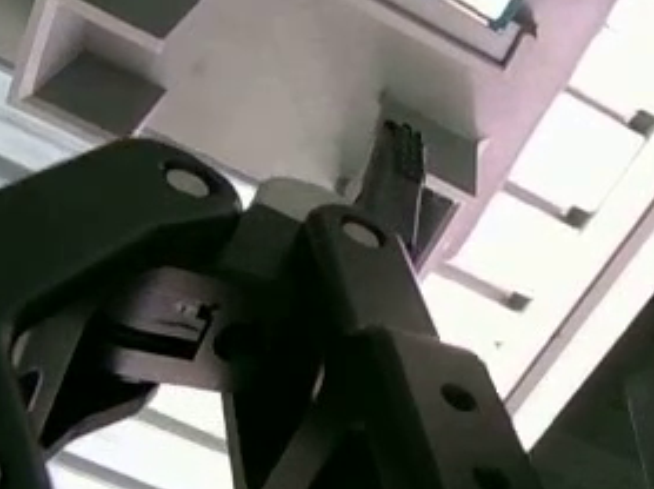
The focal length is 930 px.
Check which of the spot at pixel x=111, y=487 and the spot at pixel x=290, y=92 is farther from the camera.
spot at pixel x=111, y=487
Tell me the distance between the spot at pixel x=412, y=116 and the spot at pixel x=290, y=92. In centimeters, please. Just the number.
3.9
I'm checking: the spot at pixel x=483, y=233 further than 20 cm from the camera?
yes
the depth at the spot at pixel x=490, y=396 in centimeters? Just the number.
8.9
